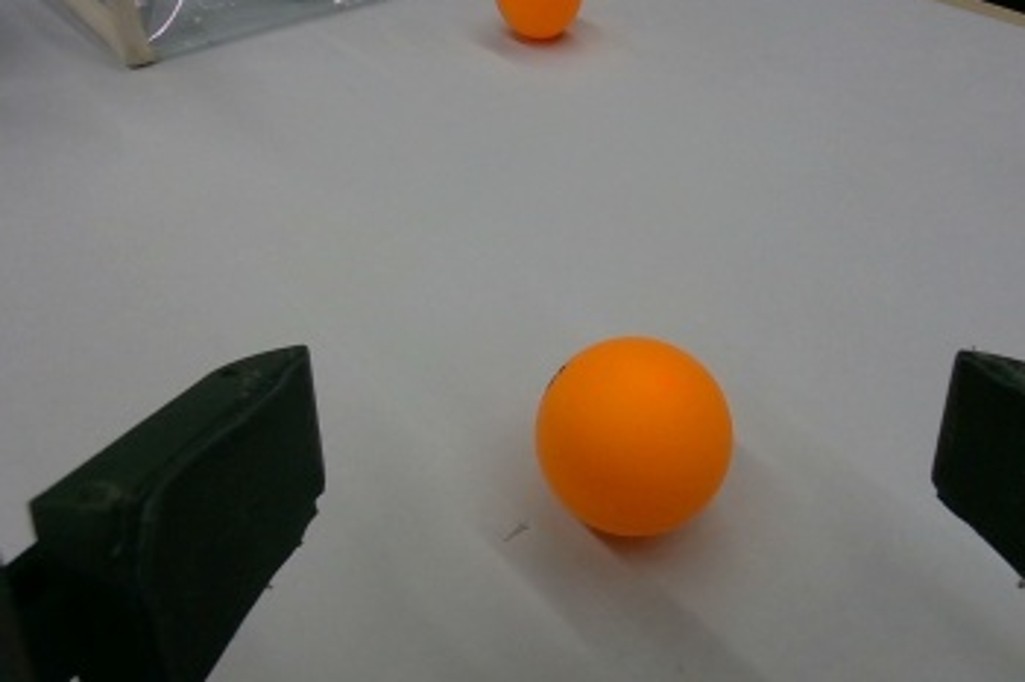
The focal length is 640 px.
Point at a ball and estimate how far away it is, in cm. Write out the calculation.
Position in the image: (634, 434)
Endpoints: (564, 366), (705, 507)
Apparent size = √((705 − 564)² + (507 − 366)²) = 199 px
True size ≈ 3.8 cm
Distance = focal length × true size / apparent size = 640 × 3.8 / 199 = 12.2 cm
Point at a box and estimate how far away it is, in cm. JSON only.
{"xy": [130, 30], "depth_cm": 25.8}
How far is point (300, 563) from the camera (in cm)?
12.9
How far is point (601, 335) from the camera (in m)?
0.176
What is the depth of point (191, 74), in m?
0.263
